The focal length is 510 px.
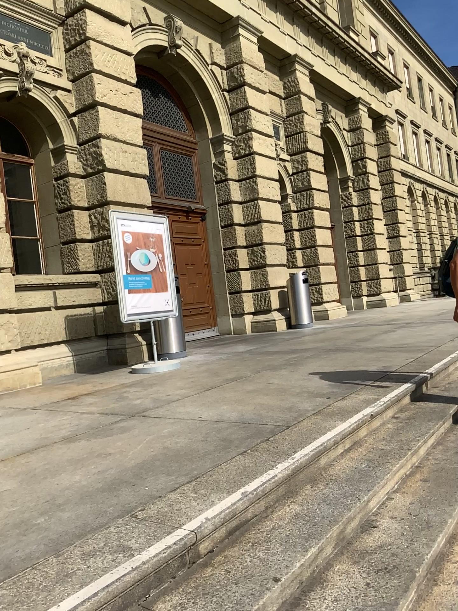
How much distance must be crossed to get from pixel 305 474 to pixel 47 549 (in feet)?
4.41

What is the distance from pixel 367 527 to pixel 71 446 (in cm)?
184

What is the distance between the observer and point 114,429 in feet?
11.3

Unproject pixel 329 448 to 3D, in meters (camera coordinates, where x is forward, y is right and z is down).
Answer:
(2.95, 0.59, 0.87)

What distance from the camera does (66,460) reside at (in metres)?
2.91

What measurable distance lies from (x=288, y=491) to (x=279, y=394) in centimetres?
153

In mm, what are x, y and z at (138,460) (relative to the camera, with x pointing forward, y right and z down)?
(2727, -479, 865)

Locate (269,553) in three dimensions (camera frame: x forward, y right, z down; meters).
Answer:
(1.90, 0.16, 0.95)

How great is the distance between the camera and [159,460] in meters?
2.69

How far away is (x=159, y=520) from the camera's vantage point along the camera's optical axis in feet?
6.47

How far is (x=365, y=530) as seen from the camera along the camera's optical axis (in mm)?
2291

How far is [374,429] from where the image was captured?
131 inches

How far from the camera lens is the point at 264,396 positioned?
3.94 metres

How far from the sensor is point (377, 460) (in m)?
2.79

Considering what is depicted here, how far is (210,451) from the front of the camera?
9.08 ft
